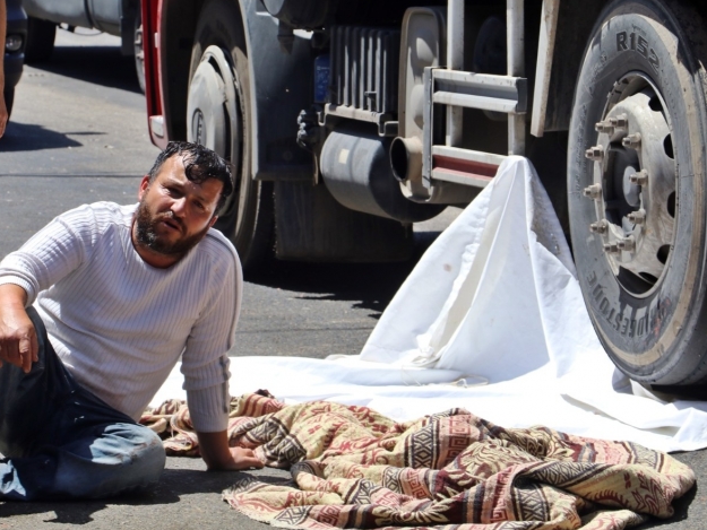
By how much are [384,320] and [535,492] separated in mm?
3760

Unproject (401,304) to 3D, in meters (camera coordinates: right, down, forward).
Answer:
(0.17, 0.14, 11.89)

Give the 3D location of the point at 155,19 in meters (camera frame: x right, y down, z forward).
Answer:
(-1.07, -1.33, 17.59)

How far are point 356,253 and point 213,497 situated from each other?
266 inches

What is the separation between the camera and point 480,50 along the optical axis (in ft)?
39.5

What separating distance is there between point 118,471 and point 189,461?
123 cm

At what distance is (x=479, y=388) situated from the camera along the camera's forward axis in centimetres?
1101

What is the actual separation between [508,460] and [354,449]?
2.35 feet

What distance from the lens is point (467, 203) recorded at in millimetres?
13051

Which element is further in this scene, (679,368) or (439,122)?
(439,122)

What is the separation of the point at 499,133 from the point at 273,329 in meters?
1.47

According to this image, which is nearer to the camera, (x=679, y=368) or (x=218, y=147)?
(x=679, y=368)

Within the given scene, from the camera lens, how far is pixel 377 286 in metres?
15.6

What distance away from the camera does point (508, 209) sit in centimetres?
1138

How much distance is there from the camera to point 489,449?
8.96 m

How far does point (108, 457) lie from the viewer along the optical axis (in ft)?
27.4

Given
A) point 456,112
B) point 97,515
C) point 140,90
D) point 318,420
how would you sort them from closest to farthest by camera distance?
point 97,515, point 318,420, point 456,112, point 140,90

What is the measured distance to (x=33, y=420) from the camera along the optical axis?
8642 millimetres

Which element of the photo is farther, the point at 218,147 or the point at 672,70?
the point at 218,147

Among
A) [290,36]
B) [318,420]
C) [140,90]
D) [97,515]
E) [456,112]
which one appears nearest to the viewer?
[97,515]

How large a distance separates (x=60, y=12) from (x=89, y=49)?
9453 millimetres

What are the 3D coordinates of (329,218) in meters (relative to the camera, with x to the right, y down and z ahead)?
(-0.11, -0.22, 15.14)

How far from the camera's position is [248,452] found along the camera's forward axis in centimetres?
944
